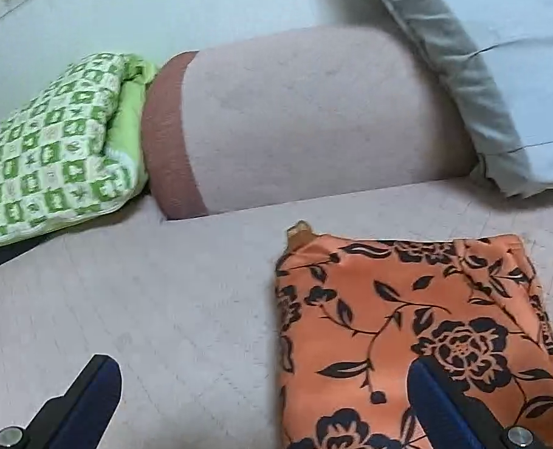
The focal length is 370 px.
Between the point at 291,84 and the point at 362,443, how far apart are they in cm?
46.3

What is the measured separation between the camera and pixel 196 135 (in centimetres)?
52.4

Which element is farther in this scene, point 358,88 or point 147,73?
point 147,73

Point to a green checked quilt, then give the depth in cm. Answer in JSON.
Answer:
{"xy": [39, 160], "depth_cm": 48.1}

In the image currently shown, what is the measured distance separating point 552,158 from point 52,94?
0.77 m

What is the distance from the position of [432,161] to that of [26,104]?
28.66 inches

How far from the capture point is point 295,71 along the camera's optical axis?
1.679 feet

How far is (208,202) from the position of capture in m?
0.56

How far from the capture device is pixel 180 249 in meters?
0.48

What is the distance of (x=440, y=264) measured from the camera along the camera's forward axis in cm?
29.9

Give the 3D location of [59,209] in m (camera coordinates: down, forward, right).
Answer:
(-0.027, 0.483, -0.324)

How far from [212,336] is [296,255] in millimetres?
114

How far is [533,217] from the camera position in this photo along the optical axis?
385 mm

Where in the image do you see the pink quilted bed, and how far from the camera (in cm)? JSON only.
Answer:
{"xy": [154, 324], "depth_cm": 37.0}

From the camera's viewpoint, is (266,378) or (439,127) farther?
(439,127)

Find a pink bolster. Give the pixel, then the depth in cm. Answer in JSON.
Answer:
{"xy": [306, 124], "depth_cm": 50.7}

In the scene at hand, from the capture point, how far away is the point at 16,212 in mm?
476

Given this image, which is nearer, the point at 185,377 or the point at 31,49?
the point at 185,377

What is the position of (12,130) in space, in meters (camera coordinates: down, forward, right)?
(-0.177, 0.516, -0.465)

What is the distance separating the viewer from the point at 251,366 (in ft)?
1.01

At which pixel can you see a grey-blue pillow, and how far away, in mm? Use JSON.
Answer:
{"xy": [507, 63], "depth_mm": 383}
